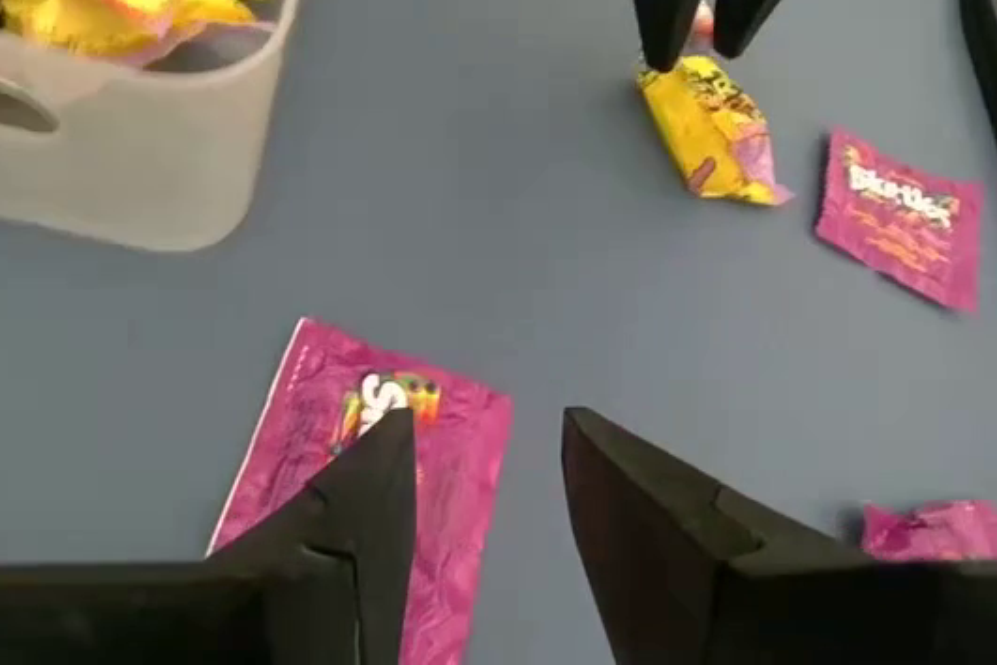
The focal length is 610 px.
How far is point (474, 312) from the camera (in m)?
0.20
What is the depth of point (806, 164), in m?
0.28
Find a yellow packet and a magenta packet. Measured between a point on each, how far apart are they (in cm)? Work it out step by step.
Yellow packet: pixel (710, 119), depth: about 23.8 cm
Magenta packet: pixel (898, 213), depth: about 28.3 cm
Difference across the image: about 11.3 cm
Depth difference = 28.3 - 23.8 = 4.5 cm
Total distance = sqrt(difference across the image^2 + depth difference^2) = sqrt(11.3^2 + 4.5^2) = 12.2 cm
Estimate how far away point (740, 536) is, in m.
0.06
